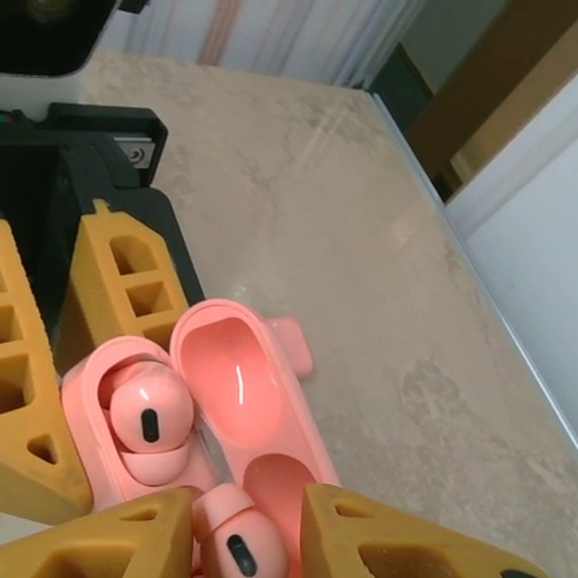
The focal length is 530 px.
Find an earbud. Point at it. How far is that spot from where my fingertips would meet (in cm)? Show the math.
Where the fingertips would meet: pixel (248, 510), depth ≈ 9.4 cm
Earbud: pixel (242, 550), depth ≈ 8.7 cm
Ahead = object depth - fingertip depth = 8.7 - 9.4 = -0.7 cm
Right of the fingertips ≈ -0.1 cm
Down from the fingertips ≈ 0.4 cm
Total distance = √(ahead² + right² + down²) = √((-0.7)² + (-0.1)² + 0.4²) = 0.8 cm
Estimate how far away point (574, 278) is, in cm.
65.5
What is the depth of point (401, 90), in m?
2.705
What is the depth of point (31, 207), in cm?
14.0
